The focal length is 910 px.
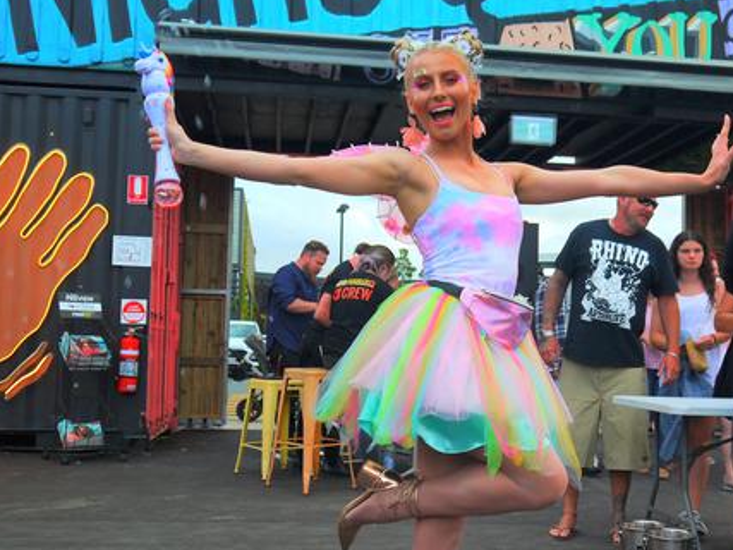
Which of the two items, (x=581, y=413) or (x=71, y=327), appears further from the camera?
(x=71, y=327)

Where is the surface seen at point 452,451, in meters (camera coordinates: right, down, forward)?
(0.22, 0.46, 2.33)

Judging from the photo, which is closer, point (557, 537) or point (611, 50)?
point (557, 537)

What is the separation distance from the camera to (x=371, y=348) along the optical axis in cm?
251

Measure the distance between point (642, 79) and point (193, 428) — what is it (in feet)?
20.8

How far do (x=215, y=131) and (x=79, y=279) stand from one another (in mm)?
3063

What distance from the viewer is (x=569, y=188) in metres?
2.86

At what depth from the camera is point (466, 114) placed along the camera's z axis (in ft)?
8.78

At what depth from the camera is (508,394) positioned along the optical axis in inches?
92.6

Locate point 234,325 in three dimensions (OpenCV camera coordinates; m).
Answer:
(-3.04, 1.17, 21.23)

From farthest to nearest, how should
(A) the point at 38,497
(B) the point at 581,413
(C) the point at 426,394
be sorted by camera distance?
(A) the point at 38,497, (B) the point at 581,413, (C) the point at 426,394

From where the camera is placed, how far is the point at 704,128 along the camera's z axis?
917 cm

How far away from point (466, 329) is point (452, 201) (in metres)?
0.38

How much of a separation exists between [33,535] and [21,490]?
5.10 feet

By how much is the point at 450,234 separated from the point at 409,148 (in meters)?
0.41

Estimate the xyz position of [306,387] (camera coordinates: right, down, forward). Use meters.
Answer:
(-0.42, 0.80, 6.44)

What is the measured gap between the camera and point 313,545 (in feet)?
15.3

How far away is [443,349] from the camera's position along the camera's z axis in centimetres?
238

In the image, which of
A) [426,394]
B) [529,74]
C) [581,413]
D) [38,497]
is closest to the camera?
[426,394]

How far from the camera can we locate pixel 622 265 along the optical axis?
4.81m

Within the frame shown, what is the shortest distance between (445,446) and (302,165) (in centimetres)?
83

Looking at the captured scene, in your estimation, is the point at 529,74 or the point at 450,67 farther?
the point at 529,74

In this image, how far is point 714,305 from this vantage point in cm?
548
